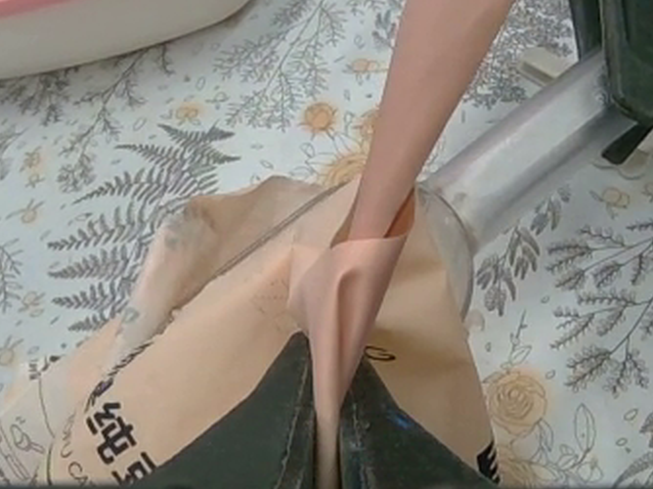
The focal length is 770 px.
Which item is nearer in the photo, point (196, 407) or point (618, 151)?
point (196, 407)

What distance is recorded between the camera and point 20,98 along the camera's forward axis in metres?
0.492

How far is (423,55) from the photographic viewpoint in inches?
4.12

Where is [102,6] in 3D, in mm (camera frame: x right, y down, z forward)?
(-127, -135, 439)

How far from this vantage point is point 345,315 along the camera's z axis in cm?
10.8

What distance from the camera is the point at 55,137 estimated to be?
46.7cm

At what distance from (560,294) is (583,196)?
0.190ft

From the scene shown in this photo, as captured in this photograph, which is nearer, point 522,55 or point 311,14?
point 522,55

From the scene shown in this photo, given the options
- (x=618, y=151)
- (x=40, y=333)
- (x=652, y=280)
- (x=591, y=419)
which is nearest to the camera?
(x=618, y=151)

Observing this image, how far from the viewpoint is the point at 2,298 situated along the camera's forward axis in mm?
406

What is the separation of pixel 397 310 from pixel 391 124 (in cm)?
4.8

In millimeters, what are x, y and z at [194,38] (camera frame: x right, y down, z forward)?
(-84, -132, 496)

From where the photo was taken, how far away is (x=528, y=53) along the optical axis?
433 millimetres

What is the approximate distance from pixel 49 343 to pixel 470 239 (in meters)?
0.256

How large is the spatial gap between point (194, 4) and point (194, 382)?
14.11 inches

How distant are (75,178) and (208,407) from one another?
32.6cm

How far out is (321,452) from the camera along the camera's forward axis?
3.75 inches

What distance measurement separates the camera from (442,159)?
16.12 inches

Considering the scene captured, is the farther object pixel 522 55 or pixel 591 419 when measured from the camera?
pixel 522 55

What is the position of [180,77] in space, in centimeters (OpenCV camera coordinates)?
(-9.0, -10.3, 47.8)

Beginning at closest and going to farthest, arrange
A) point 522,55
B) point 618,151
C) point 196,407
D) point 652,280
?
1. point 196,407
2. point 618,151
3. point 652,280
4. point 522,55

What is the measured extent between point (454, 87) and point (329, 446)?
0.166ft

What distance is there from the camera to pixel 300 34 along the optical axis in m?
0.481
